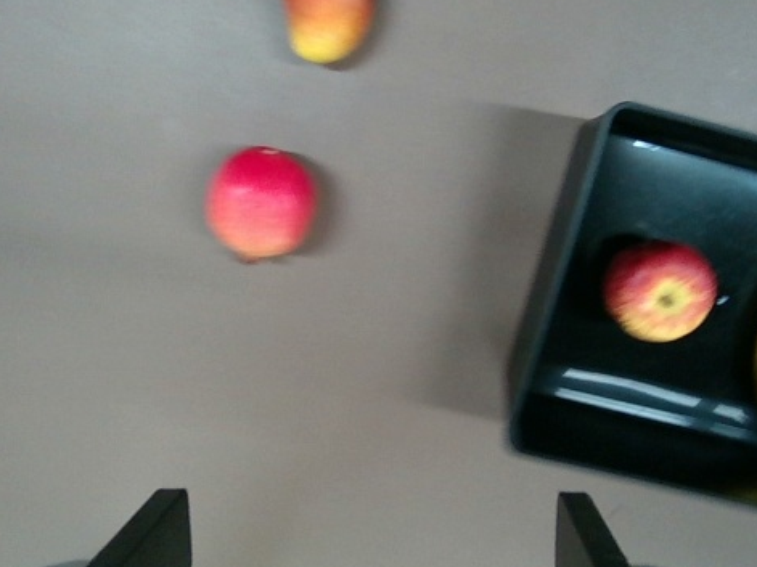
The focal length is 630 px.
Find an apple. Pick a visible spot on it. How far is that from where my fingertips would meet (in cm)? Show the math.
Where the fingertips would meet: pixel (372, 524), depth ≈ 16.4 cm
Apple: pixel (658, 281), depth ≈ 43.2 cm
Ahead = object depth - fingertip depth = 43.2 - 16.4 = 26.8 cm
Right of the fingertips ≈ 18.2 cm
Down from the fingertips ≈ -6.8 cm
Distance = sqrt(ahead^2 + right^2 + down^2) = sqrt(26.8^2 + 18.2^2 + (-6.8)^2) = 33.1 cm
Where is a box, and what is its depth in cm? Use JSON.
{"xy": [611, 402], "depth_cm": 52.8}
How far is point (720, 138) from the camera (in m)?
0.399
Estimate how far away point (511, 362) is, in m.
0.510
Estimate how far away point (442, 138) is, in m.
0.477
